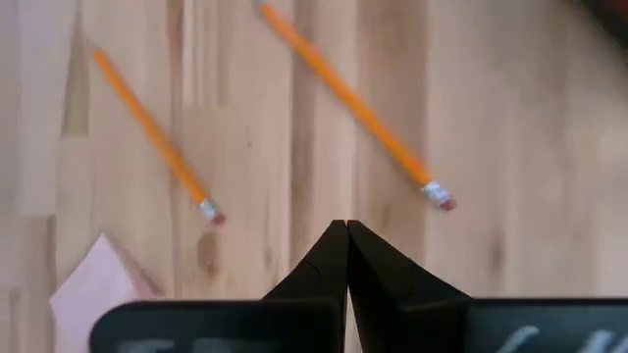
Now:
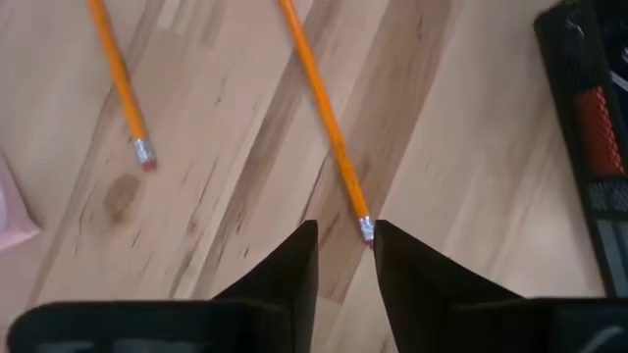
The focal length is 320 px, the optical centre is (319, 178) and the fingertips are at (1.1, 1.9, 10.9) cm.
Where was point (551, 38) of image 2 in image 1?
out of view
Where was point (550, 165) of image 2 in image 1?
[598, 67]
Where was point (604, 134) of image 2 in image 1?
out of view
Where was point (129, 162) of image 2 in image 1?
[202, 222]
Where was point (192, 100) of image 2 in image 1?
[230, 152]
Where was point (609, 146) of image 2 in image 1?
out of view
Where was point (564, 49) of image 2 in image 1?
out of view
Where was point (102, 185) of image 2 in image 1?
[191, 248]
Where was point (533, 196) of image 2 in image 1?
[589, 107]
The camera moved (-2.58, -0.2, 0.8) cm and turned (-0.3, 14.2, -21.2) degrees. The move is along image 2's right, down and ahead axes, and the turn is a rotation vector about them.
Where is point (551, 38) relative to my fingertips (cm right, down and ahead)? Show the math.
Same point in image 1: out of view, so can't triangulate
Estimated depth ≈ 18.7 cm
Right of the camera ≈ 13.8 cm
Down from the camera ≈ -8.3 cm
From the fingertips = (right, down, depth) - fingertips = (13.8, -8.3, 18.7) - (1.1, 1.9, 10.9) = (12.7, -10.2, 7.8) cm
Between the fingers? no
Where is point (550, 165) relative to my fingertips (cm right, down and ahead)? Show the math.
Same point in image 1: (598, 67)
Lens distortion: small
Corrected for the turn = (598, 67) rotated by (0.3, -14.2, 21.2) degrees = (499, 161)
Disparity in x = 499 - 550 = -51 px
Pixels from centre = 499 - 319 = 180 px
Depth = (focal length · move right - pixels from centre · move ahead) / disparity = (320 · (-2.58) - 180 · 0.8) / (-51) = (-825.6 - 144) / (-51) = -969.6 / (-51) = 19.0 cm
Right of the camera ≈ 13.9 cm
Down from the camera ≈ -0.8 cm
From the fingertips = (right, down, depth) - fingertips = (13.9, -0.8, 19.0) - (1.1, 1.9, 10.9) = (12.8, -2.7, 8.1) cm
Between the fingers? no
